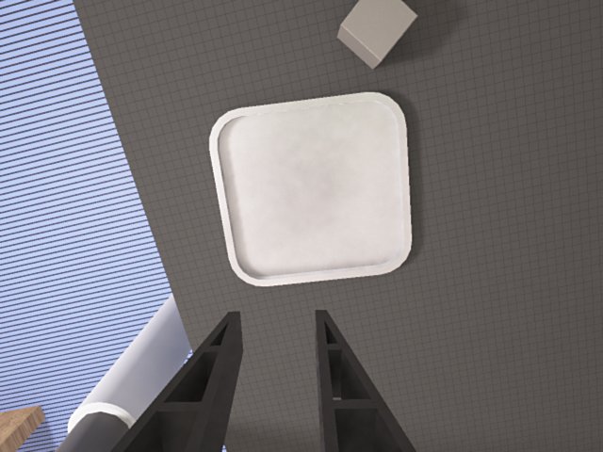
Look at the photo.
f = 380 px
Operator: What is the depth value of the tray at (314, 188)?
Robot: Close to 396 millimeters.
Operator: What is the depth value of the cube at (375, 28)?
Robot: Close to 318 millimeters.
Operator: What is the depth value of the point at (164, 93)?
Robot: Close to 378 millimeters.
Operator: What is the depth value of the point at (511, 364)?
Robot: Close to 447 millimeters.
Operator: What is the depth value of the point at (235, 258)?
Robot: Close to 406 millimeters.
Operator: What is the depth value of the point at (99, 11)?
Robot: Close to 360 millimeters.
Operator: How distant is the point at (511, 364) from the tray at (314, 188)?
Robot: About 315 millimeters, straight-line.
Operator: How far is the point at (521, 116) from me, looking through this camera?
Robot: About 377 millimeters from the camera.
